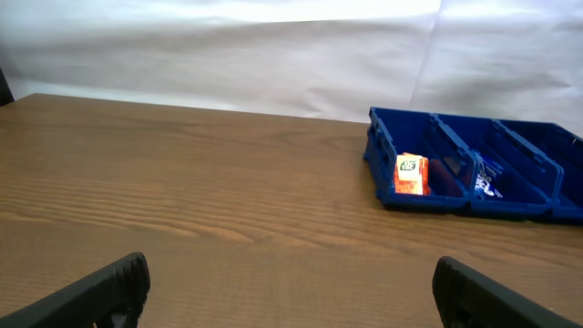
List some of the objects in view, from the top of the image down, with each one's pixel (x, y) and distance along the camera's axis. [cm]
1. blue plastic bin: [391, 132]; 46.9 cm
2. blue plastic bin: [558, 143]; 43.1 cm
3. orange tic tac box: [411, 171]; 37.7 cm
4. blue plastic bin: [531, 181]; 37.4 cm

